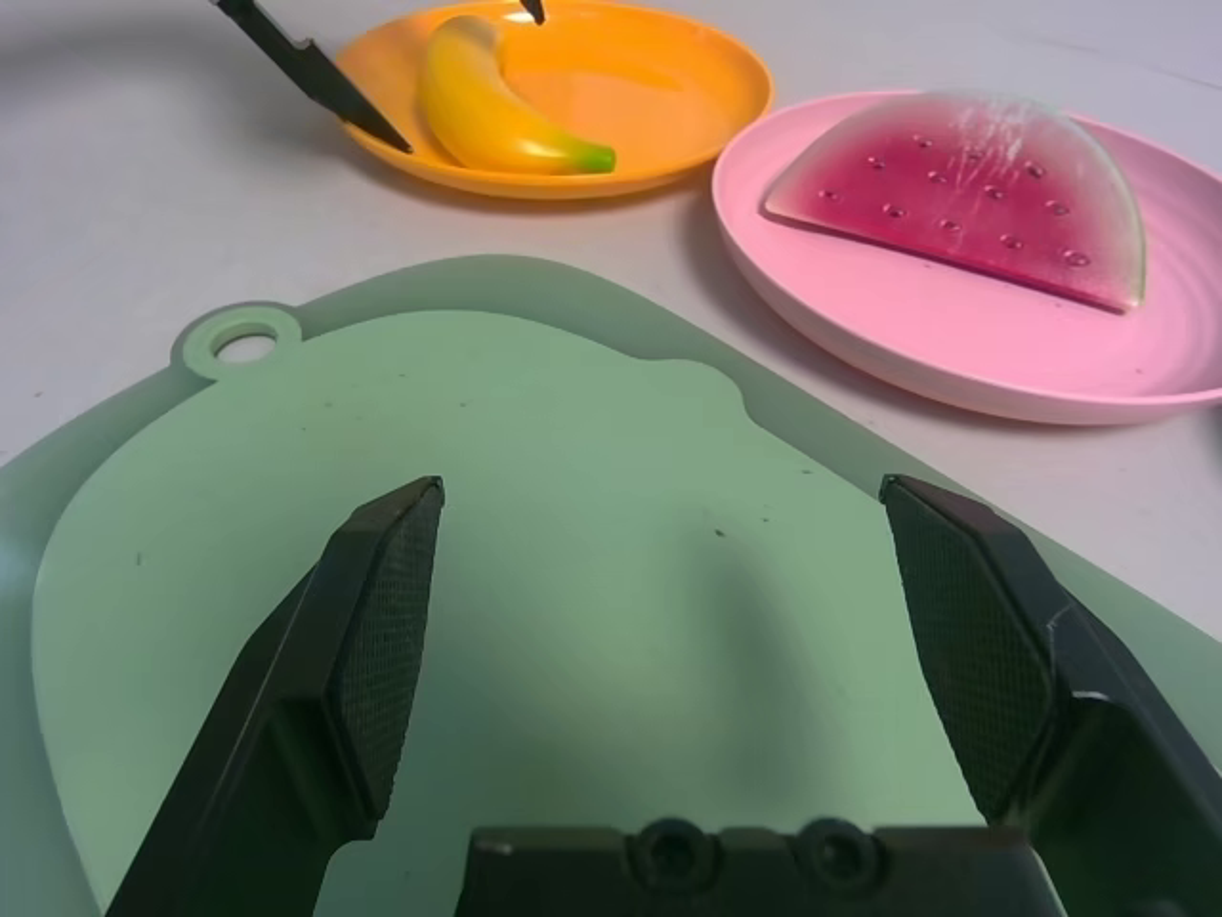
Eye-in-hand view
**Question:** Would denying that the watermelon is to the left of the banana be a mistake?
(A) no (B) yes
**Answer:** (A) no

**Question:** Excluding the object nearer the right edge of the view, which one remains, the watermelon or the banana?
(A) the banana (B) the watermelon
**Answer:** (A) the banana

